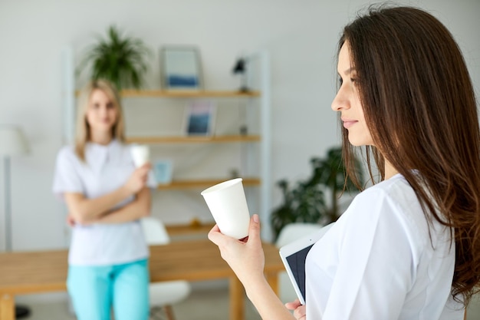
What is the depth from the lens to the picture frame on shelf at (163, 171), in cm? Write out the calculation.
Opposite edges: (163, 159), (163, 184)
True size across the line of sight ≈ 21.2 cm
Size in pixels = 184 - 159 = 25 px
Focal length ≈ 580 px
Distance = focal length · true size / size in pixels = 580 · 21.2 / 25 = 491.8 cm
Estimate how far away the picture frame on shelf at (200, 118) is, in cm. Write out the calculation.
Opposite edges: (200, 100), (200, 135)
True size across the line of sight ≈ 29.9 cm
Size in pixels = 135 - 100 = 35 px
Distance = focal length · true size / size in pixels = 580 · 29.9 / 35 = 495.5 cm
